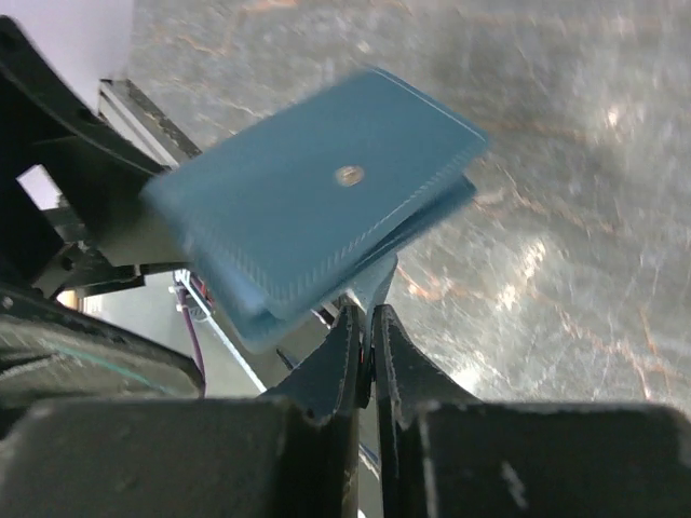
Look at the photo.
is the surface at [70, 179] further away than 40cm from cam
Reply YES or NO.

NO

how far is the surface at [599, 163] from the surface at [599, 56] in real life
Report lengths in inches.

Looks like 1.9in.

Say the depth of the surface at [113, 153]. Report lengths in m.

It's 0.178m away.

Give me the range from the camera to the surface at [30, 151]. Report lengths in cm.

The surface at [30, 151] sits about 18.2cm away.

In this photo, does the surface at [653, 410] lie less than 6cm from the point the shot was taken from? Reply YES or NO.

YES

